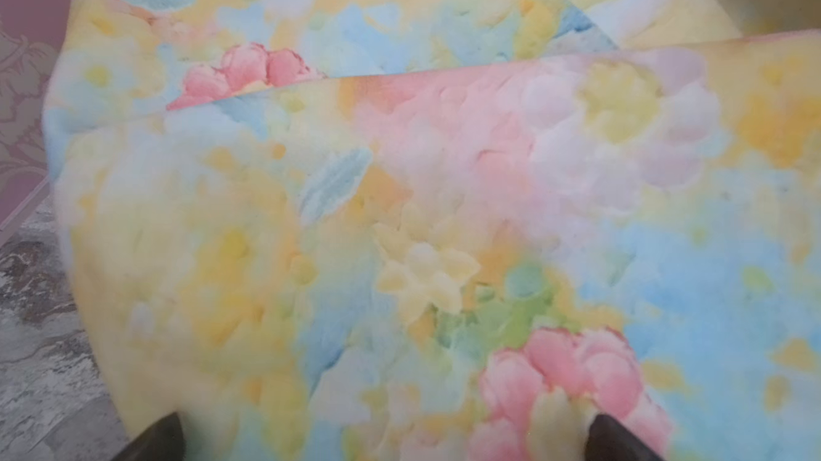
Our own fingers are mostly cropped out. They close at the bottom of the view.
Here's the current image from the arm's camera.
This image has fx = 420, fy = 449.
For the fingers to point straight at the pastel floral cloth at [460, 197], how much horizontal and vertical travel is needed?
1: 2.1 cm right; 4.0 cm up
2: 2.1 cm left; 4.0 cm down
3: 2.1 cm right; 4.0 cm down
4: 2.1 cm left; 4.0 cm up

1

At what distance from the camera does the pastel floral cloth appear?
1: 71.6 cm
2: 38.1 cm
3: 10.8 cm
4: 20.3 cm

3

